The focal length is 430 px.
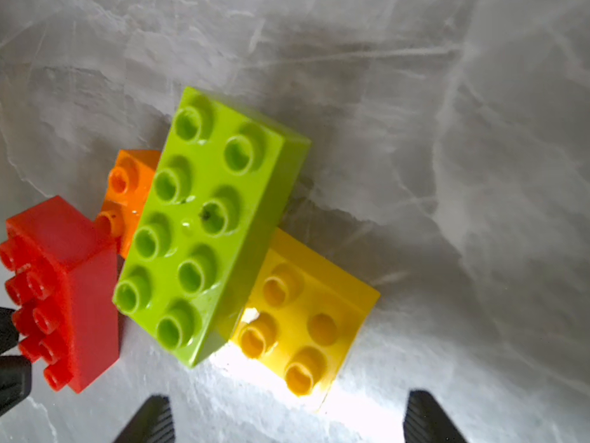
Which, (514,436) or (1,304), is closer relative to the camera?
(514,436)

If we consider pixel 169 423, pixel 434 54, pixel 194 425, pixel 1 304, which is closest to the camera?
pixel 169 423

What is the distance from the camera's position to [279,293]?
0.408ft

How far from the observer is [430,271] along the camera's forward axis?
0.128 meters

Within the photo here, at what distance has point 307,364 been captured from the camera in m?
0.119

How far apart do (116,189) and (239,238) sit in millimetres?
62

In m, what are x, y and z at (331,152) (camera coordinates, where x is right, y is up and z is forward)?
(0.011, 0.021, 0.135)

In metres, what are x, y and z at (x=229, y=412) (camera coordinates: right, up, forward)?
(-0.024, -0.064, 0.162)

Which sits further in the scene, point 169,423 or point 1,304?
point 1,304

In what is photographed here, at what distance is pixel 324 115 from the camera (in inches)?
5.29

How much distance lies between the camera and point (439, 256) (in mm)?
127

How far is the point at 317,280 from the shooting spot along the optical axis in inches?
4.72

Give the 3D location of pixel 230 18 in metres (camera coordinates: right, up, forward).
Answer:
(-0.023, 0.066, 0.143)

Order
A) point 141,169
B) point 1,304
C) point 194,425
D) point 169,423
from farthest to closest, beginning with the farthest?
point 1,304, point 194,425, point 141,169, point 169,423

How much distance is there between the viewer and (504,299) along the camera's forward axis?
122mm

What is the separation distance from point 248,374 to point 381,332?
5.1cm

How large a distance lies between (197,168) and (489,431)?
0.106m

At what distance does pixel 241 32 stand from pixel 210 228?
7.0 centimetres

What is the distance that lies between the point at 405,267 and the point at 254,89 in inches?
2.85

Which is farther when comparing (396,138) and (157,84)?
(157,84)

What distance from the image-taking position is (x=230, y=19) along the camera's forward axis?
0.143 metres

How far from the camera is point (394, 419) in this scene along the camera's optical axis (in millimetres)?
139

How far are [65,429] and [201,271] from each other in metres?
0.143
